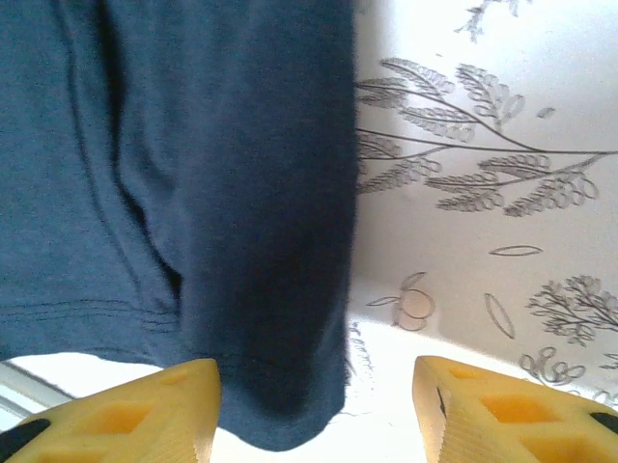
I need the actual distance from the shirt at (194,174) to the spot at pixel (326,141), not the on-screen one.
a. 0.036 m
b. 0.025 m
a.
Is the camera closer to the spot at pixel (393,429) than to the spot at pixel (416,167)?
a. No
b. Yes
a.
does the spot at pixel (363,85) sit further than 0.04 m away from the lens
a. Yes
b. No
a.
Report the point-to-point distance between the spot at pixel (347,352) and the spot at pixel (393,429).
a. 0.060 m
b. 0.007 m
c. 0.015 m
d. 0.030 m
d.
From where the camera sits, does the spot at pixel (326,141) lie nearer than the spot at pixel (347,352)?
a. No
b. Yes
b.
